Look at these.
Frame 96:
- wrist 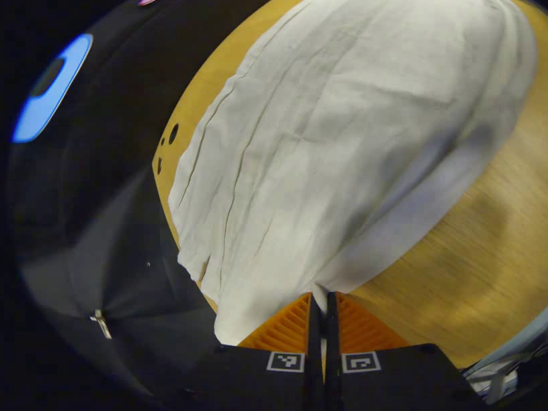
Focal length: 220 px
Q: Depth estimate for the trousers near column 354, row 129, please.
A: 13.8 cm.
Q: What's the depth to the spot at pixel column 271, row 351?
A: 7.9 cm.
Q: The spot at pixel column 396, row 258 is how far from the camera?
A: 11.9 cm.
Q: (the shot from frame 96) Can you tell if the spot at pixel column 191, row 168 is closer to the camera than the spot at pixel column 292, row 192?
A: No.
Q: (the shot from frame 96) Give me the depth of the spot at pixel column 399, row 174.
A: 11.5 cm.
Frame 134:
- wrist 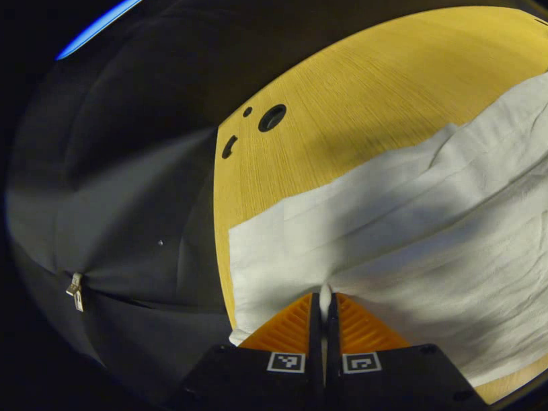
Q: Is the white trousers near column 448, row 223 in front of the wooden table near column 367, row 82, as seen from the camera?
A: Yes.
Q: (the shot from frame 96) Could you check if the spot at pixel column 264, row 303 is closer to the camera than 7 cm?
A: No.
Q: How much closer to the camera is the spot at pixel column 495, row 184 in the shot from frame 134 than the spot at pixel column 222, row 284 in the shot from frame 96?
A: 14.0 cm.
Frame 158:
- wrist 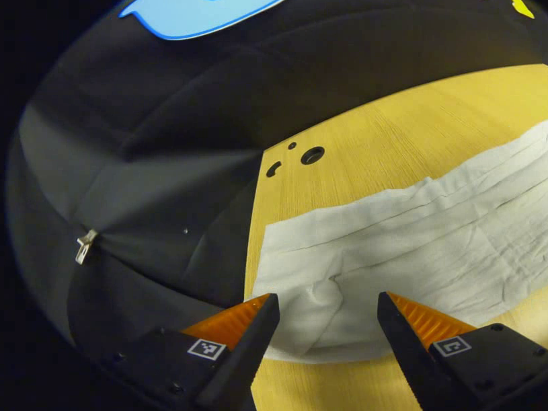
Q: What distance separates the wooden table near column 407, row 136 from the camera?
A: 31.7 cm.
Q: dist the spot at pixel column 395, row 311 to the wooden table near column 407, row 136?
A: 35.1 cm.
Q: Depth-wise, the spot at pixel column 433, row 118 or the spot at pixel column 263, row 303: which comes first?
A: The spot at pixel column 263, row 303.
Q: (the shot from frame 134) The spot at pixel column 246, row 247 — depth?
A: 23.7 cm.
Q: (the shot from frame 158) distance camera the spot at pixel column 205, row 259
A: 58.8 cm.
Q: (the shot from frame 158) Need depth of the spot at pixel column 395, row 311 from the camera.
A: 10.1 cm.
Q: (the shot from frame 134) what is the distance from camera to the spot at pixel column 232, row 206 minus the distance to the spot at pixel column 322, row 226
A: 12.3 cm.
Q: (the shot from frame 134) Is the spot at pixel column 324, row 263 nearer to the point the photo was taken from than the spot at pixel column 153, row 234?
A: Yes.
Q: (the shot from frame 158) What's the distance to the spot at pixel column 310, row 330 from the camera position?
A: 19.5 cm.
